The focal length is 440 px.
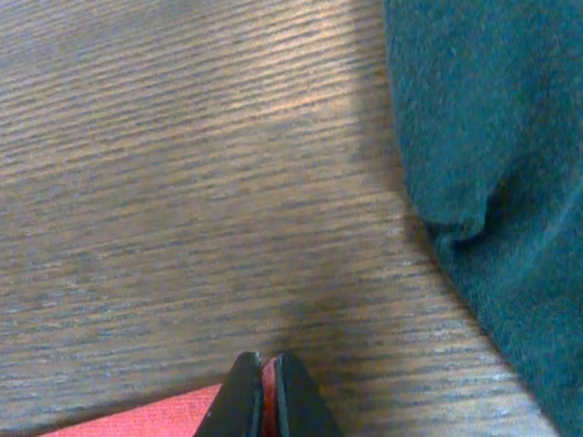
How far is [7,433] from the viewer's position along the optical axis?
0.11 meters

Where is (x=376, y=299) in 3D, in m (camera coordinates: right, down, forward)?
(0.019, 0.018, 0.101)

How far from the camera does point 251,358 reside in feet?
0.30

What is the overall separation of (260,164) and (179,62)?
39mm

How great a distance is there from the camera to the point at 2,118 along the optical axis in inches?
5.04

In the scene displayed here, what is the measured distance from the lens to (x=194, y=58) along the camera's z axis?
0.395 feet

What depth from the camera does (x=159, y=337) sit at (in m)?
0.11

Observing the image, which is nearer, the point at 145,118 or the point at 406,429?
the point at 406,429

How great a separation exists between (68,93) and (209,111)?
0.04m

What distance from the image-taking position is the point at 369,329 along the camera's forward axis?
0.329 feet

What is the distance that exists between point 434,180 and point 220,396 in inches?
2.45

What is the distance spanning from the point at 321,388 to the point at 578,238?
61 millimetres

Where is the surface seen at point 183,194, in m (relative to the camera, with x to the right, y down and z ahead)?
(-0.028, -0.006, 0.114)

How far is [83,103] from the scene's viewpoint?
12.4 cm

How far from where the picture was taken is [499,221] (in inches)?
3.70

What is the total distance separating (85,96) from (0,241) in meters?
0.05

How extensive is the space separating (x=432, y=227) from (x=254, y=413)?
0.06 m

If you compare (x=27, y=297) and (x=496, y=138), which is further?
(x=27, y=297)

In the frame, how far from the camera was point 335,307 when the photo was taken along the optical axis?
10.2 cm

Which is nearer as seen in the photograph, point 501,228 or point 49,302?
point 501,228

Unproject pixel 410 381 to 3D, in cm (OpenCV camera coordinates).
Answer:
(2.5, 3.5, 9.7)
